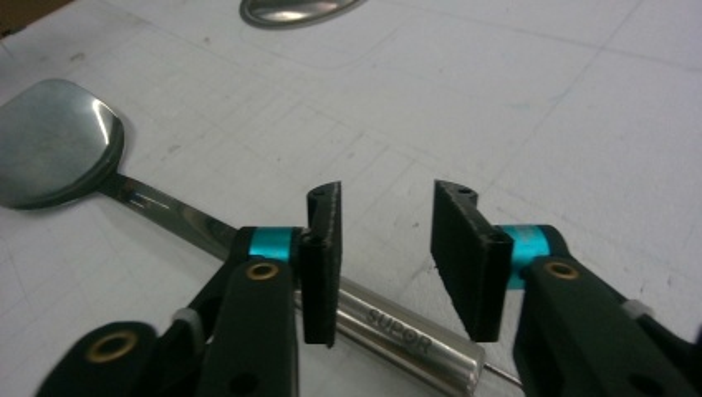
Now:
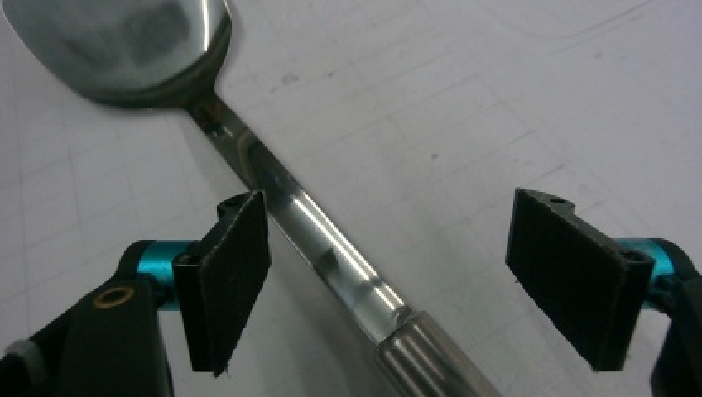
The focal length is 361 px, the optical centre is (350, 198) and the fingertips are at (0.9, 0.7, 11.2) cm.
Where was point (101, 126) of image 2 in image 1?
[34, 226]
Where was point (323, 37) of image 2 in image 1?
[193, 115]
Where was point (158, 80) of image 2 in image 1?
[73, 180]
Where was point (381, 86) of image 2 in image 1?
[237, 131]
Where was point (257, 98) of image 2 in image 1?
[152, 167]
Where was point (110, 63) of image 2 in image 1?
[32, 181]
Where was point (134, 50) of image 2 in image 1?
[50, 165]
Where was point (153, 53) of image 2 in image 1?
[65, 163]
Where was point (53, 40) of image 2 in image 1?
out of view
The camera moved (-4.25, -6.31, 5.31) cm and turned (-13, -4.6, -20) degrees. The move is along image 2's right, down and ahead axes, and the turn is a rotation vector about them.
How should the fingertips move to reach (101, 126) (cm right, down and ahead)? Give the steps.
Match in image 1: (34, 226)
Lens distortion: small
Without the rotation = (34, 226) rotated by (13, 4.6, 20) degrees = (93, 43)
Disparity in y = 43 − 126 = -83 px
Pixels from centre = 43 − 198 = -155 px
Depth = (focal length × move down − pixels from centre × move ahead) ÷ disparity = (361 × (-6.31) − (-155) × 5.31) ÷ (-83) = (-2277.91 − (-823.05)) ÷ (-83) = -1454.86 ÷ (-83) = 17.5 cm
Right of the camera ≈ -12.2 cm
Down from the camera ≈ -3.5 cm
Offset = (right, down, depth) − fingertips = (-12.2, -3.5, 17.5) − (0.9, 0.7, 11.2) = (-13.1, -4.2, 6.3) cm
If I closed now, would that point be between the fingertips? no
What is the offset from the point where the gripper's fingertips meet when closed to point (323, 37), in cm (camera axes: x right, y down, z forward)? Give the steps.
Match in image 1: (193, 115)
Lens distortion: small
Without the rotation = (193, 115) rotated by (13, 4.6, 20) degrees = (267, -21)
Disparity in y = -21 − 37 = -58 px
Pixels from centre = -21 − 198 = -219 px
Depth = (focal length × move down − pixels from centre × move ahead) ÷ disparity = (361 × (-6.31) − (-219) × 5.31) ÷ (-58) = (-2277.91 − (-1162.89)) ÷ (-58) = -1115.02 ÷ (-58) = 19.2 cm
Right of the camera = (x − centre x) × depth ÷ focal length = (323 − 350) × 19.2 ÷ 361 = -1.4 cm
Down from the camera = (y − centre y) × depth ÷ focal length = (37 − 198) × 19.2 ÷ 361 = -8.6 cm
Offset = (right, down, depth) − fingertips = (-1.4, -8.6, 19.2) − (0.9, 0.7, 11.2) = (-2.3, -9.3, 8.0) cm
If I closed now, would that point be between the fingertips? no
